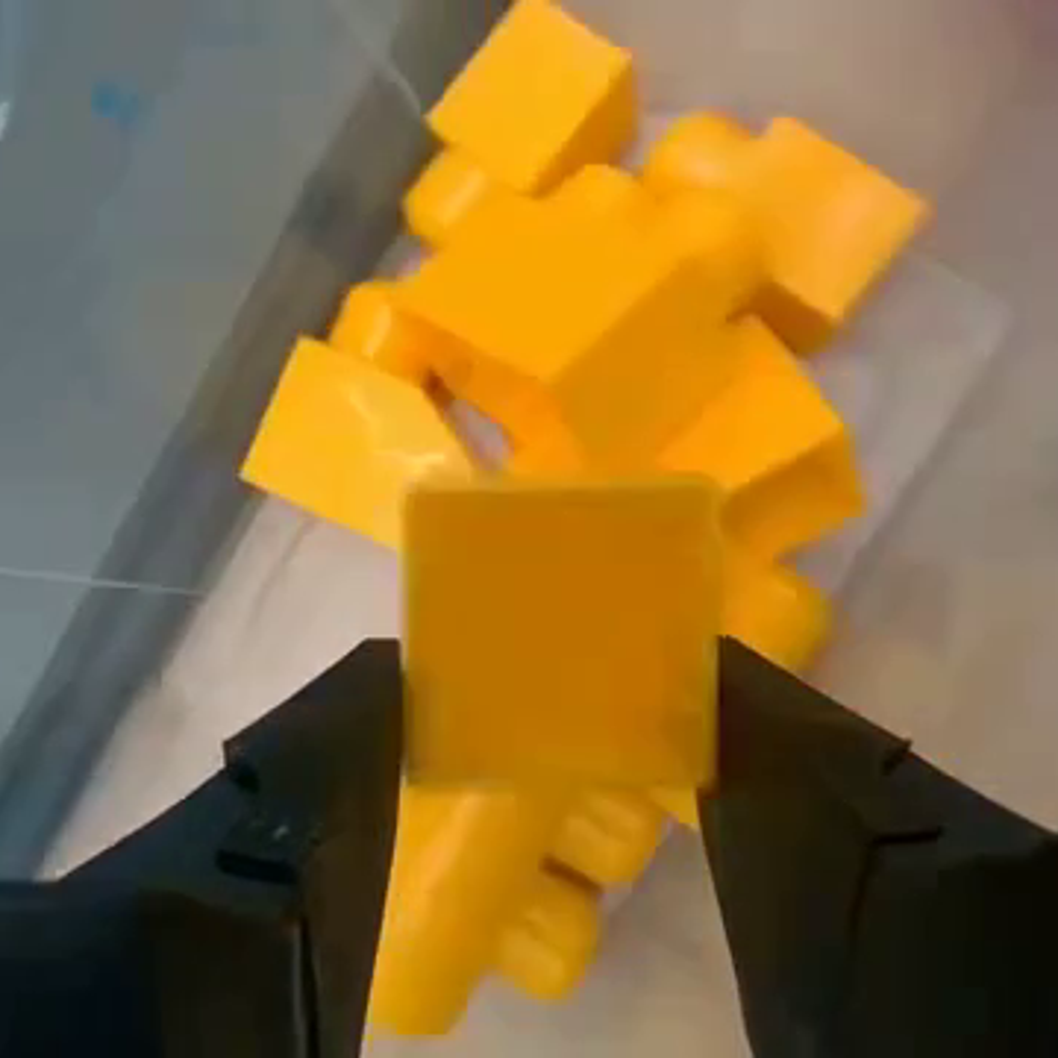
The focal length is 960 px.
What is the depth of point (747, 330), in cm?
18.8
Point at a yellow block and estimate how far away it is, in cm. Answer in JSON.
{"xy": [559, 574], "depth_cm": 9.1}
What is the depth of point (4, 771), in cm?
23.8
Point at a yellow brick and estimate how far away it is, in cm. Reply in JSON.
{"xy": [357, 439], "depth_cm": 22.3}
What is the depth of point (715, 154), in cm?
19.4
